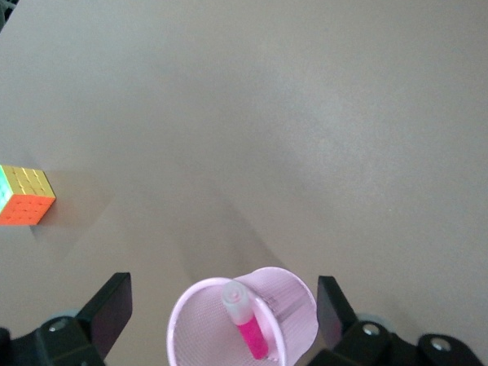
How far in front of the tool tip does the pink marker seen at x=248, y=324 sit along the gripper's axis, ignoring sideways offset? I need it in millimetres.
51 mm

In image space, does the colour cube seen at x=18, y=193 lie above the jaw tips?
Yes

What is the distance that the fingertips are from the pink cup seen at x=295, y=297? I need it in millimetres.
104 mm

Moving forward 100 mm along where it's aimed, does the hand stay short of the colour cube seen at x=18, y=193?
Yes

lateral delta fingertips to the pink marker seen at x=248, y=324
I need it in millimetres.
13 mm to the right

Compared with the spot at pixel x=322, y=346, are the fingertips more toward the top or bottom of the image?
Top

